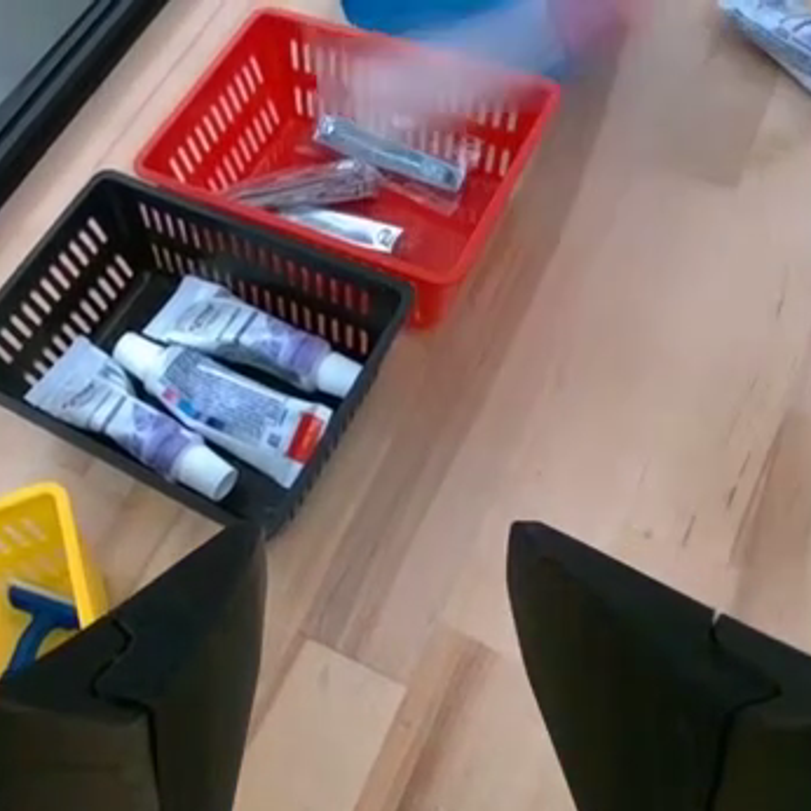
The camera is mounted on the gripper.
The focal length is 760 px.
> Which side of centre would the red basket at 235,137 appear on in a copy of this photo wrongly mirrored left-to-right once, left or right?
Right.
> If you were moving the red basket at 235,137 instead, would you move it right or left, as the camera sees it, to put it dead centre?
Right.
